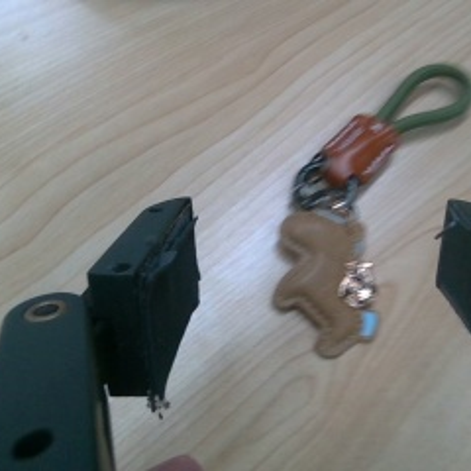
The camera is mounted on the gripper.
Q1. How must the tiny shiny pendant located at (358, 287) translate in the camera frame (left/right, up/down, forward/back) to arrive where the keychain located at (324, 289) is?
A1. 1.3 centimeters to the left, 0.0 centimeters down and 0.3 centimeters back

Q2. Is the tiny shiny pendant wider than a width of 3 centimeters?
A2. No

